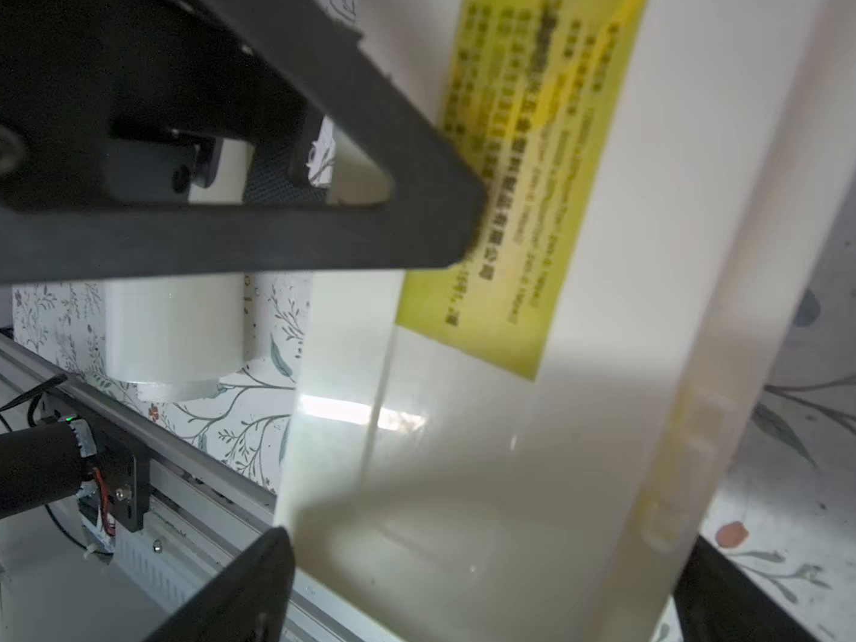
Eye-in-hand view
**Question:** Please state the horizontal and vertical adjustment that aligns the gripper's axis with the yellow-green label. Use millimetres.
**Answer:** right by 10 millimetres, up by 99 millimetres

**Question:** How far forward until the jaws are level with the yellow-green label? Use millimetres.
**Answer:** 18 millimetres

